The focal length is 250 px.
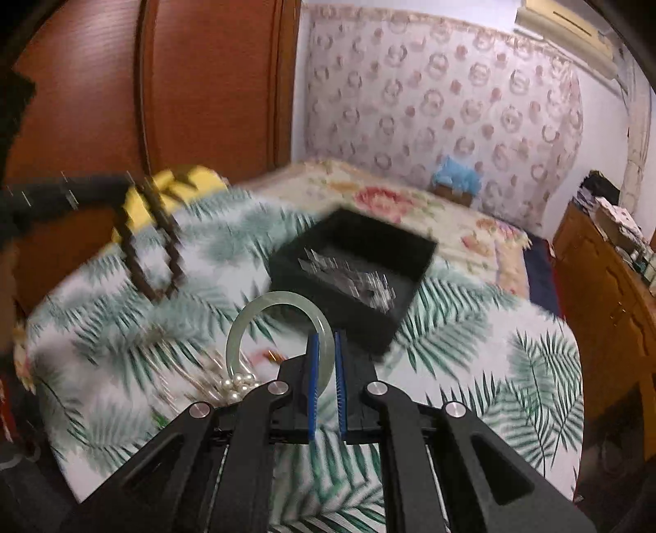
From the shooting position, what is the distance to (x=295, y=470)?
0.136m

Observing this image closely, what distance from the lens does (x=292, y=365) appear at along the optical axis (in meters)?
0.095

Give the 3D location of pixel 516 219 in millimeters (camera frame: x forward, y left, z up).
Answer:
(1550, -1507, 459)

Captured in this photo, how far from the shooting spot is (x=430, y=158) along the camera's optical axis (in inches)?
67.78

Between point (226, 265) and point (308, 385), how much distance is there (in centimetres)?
24.1

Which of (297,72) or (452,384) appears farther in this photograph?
(297,72)

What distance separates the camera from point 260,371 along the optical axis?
0.636ft

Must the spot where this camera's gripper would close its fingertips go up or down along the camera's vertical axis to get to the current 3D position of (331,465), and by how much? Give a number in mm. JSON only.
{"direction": "down", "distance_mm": 95}

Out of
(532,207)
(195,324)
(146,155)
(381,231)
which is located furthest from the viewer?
(532,207)

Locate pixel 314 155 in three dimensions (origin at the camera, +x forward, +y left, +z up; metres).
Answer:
(2.168, 0.110, 1.138)

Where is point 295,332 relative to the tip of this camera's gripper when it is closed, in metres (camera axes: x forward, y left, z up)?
(0.098, 0.029, -0.014)

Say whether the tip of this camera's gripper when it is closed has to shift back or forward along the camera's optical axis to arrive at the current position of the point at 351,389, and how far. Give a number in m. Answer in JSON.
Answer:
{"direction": "back", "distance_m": 0.048}

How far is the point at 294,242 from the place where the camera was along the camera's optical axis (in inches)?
9.63

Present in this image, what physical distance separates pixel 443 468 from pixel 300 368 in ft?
0.209

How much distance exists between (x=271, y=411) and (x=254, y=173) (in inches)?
52.82

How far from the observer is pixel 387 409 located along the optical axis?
0.222 feet

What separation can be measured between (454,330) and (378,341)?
3.87 inches

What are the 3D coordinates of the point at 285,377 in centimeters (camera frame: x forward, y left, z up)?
(8.7, 1.5, -3.7)

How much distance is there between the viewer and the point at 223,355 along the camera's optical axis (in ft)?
0.659

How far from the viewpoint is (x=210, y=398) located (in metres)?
0.169

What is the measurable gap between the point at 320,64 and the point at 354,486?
2456mm

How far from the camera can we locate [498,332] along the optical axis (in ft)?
0.761

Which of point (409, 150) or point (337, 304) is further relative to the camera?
point (409, 150)

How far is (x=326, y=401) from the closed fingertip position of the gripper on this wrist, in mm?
77

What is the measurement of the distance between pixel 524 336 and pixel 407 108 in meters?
1.952

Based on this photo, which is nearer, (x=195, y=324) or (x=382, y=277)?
(x=195, y=324)

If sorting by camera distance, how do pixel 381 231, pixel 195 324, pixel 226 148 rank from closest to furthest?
pixel 195 324 < pixel 381 231 < pixel 226 148
